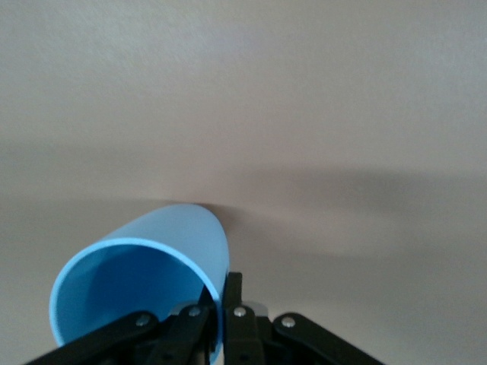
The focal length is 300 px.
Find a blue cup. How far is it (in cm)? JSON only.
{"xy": [153, 265], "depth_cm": 20.5}
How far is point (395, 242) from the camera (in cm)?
22.8
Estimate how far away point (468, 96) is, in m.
0.199
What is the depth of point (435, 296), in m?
0.238
